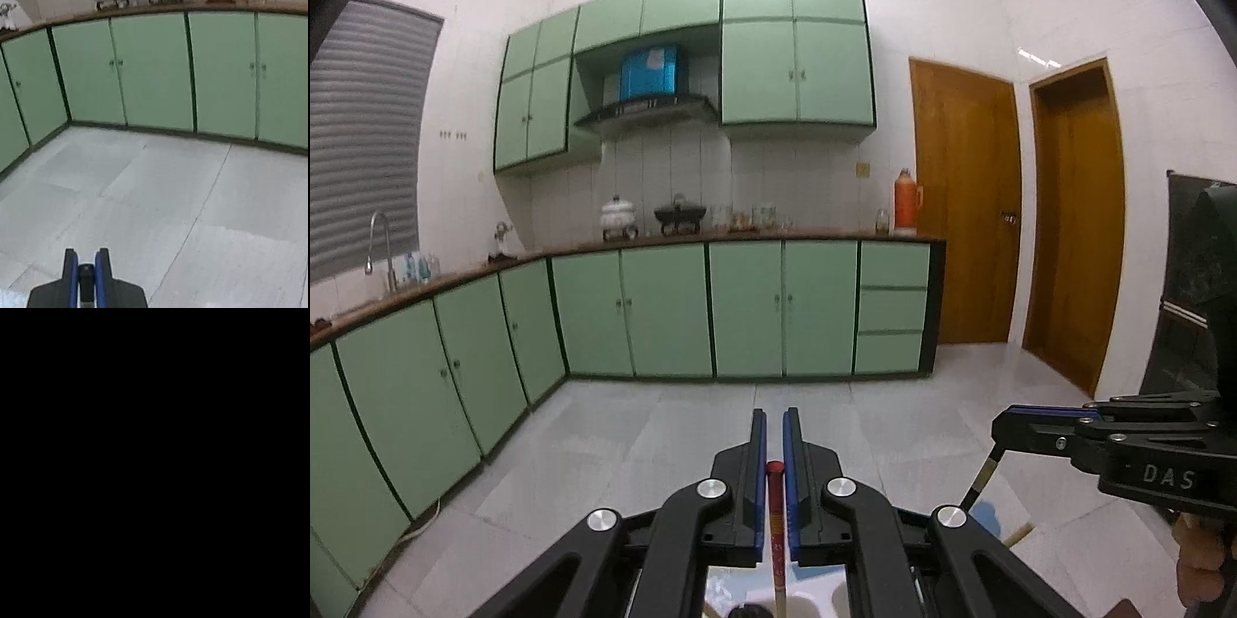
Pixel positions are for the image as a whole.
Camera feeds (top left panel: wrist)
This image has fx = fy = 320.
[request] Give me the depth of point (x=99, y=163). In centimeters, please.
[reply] Around 175.5 cm
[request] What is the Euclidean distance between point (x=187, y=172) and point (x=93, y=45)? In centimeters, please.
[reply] Around 95.6 cm
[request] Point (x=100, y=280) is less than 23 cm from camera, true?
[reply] Yes
